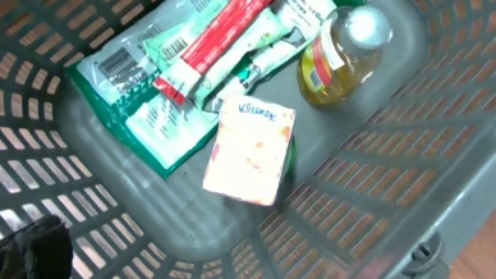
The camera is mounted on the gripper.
Fingertips: closer than 8 cm to the silver cap? no
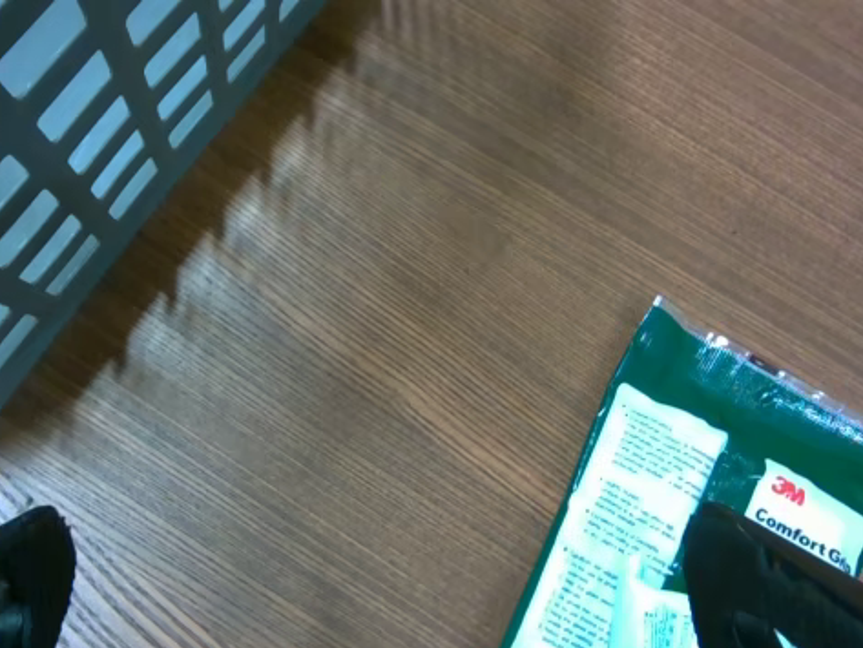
Fingertips: closer than 10 cm to the green package? no
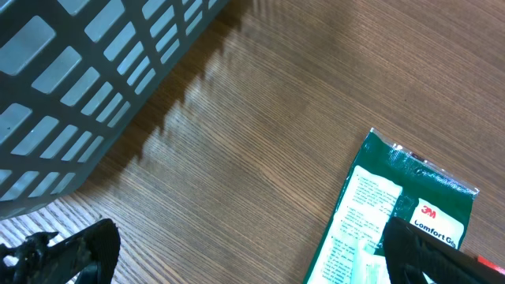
Fingertips: closer than 10 cm to the green package? no
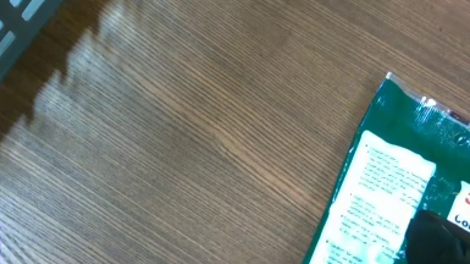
Fingertips: closer than 50 cm to the green package? yes
